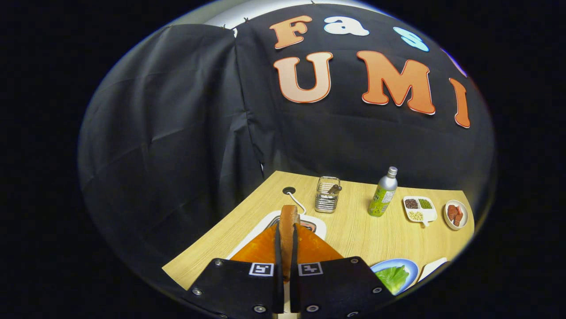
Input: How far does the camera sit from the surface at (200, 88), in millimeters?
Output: The surface at (200, 88) appears at a camera distance of 532mm.
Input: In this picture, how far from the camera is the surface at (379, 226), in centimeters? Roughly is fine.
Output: The distance between the lens and the surface at (379, 226) is 36cm.
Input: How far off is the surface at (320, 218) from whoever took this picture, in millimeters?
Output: The z-distance from the camera to the surface at (320, 218) is 445mm.
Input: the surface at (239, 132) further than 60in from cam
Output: no
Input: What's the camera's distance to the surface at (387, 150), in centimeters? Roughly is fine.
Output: The depth of the surface at (387, 150) is 57cm.
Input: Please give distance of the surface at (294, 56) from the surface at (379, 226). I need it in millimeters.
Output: The surface at (294, 56) and the surface at (379, 226) sit about 943mm from each other.
